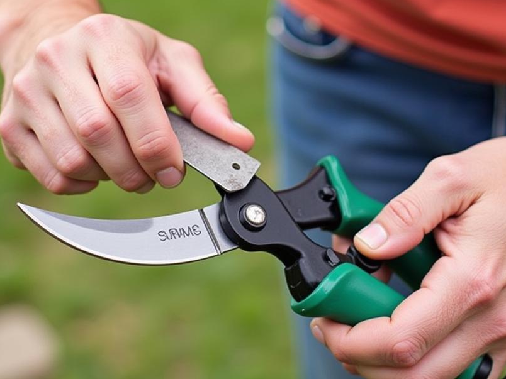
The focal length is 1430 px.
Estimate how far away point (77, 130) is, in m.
0.543
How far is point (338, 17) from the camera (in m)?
0.699
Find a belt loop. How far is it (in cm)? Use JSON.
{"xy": [500, 110], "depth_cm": 68.3}
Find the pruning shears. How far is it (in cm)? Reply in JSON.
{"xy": [269, 234], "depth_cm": 57.7}
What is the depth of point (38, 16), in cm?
60.1
